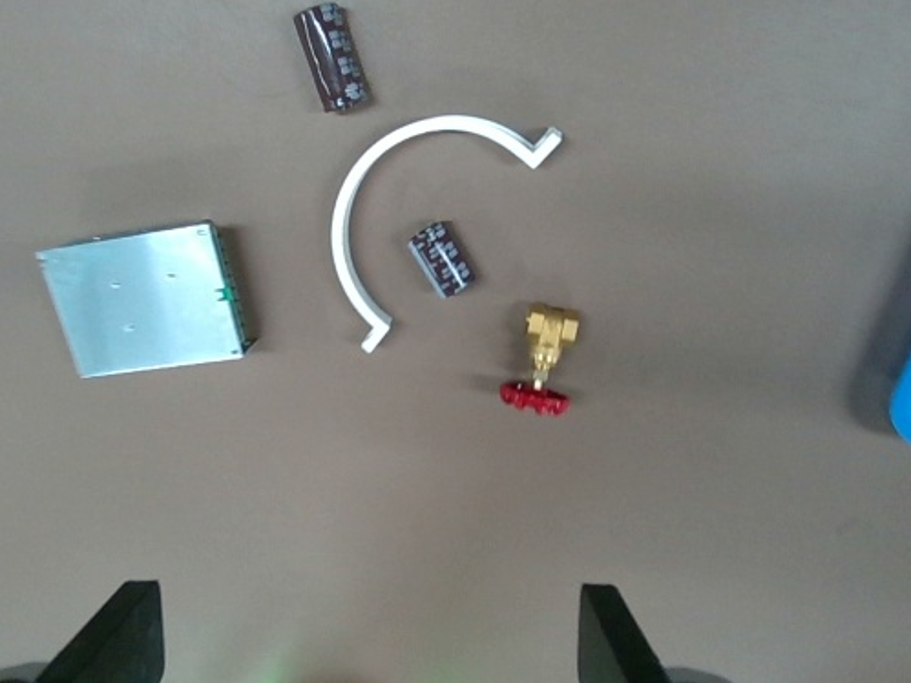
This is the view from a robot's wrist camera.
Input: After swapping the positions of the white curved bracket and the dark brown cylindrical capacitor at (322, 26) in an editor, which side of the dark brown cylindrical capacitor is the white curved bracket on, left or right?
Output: Left.
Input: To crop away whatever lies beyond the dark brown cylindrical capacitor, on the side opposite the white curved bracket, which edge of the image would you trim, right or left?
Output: Left.
